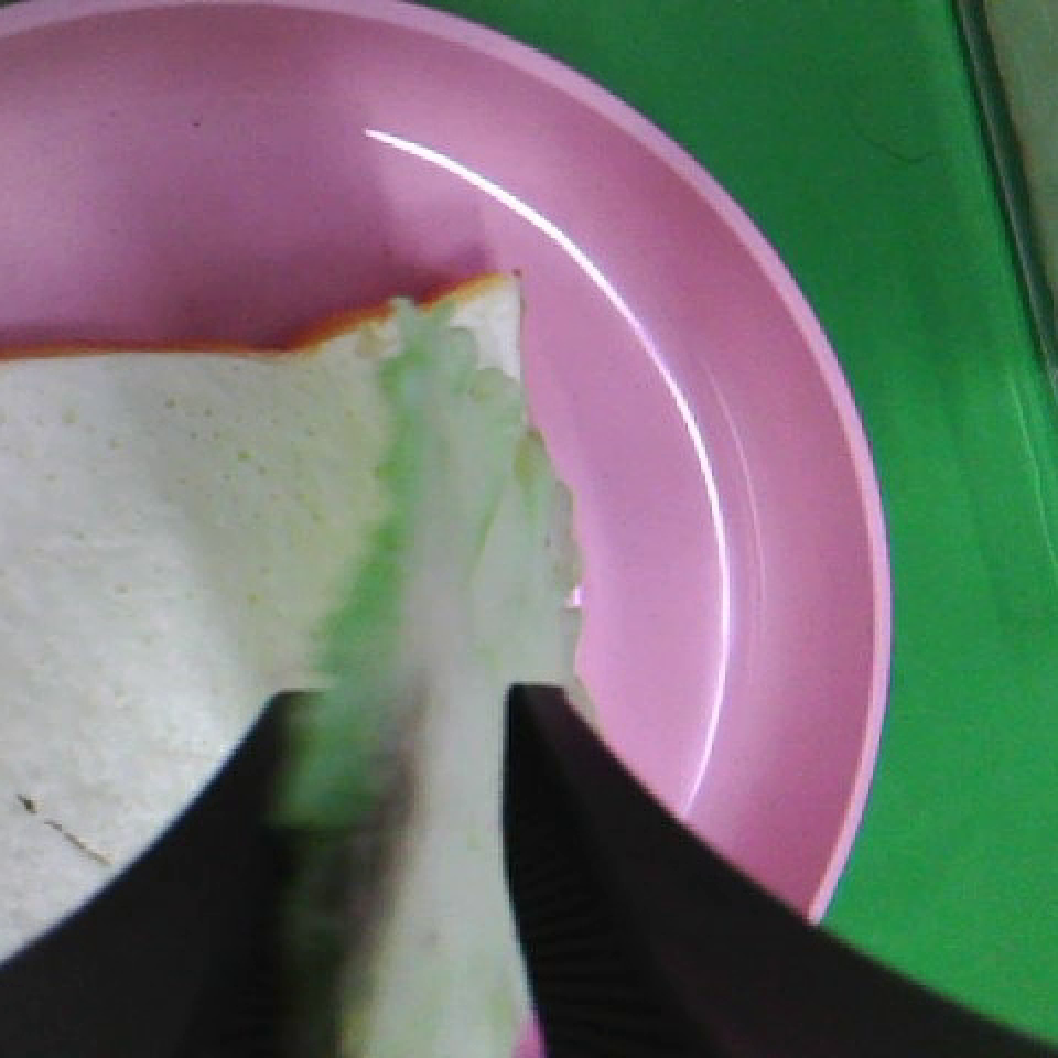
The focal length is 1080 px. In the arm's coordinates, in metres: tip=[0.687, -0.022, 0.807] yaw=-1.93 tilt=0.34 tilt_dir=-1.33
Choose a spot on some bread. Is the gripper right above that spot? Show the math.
Bread: at (20, 583)
Spot straight below the gripper: (312, 632)
Error right in the picture ≈ -0.042 m
Error up in the picture ≈ 0.010 m
Picture right, in the arm's axes = (cos(yaw), sin(yaw)) = (cos(-1.93), sin(-1.93)) = (-0.352, -0.936)
Picture up, in the arm's axes = (-sin(yaw), cos(yaw)) = (0.936, -0.352)
Move = error right × picture right + error up × picture up = -0.042 × (-0.352, -0.936) + 0.010 × (0.936, -0.352) = (0.024, 0.036) m
Goal = tip + move = (0.687, -0.022) + (0.024, 0.036) = (0.711, 0.014) m
Distance to move = √(0.024² + 0.036²) = 0.043 m
Lined up (within 0.02 m)? 0.043 ≥ 0.02, so no
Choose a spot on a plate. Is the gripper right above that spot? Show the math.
Plate: at (54, 170)
Spot straight below the gripper: (312, 632)
Error right in the picture ≈ -0.035 m
Error up in the picture ≈ 0.068 m
Picture right, in the arm's axes = (cos(yaw), sin(yaw)) = (cos(-1.93), sin(-1.93)) = (-0.352, -0.936)
Picture up, in the arm's axes = (-sin(yaw), cos(yaw)) = (0.936, -0.352)
Move = error right × picture right + error up × picture up = -0.035 × (-0.352, -0.936) + 0.068 × (0.936, -0.352) = (0.076, 0.009) m
Goal = tip + move = (0.687, -0.022) + (0.076, 0.009) = (0.763, -0.013) m
Distance to move = √(0.076² + 0.009²) = 0.077 m
Lined up (within 0.02 m)? 0.077 ≥ 0.02, so no
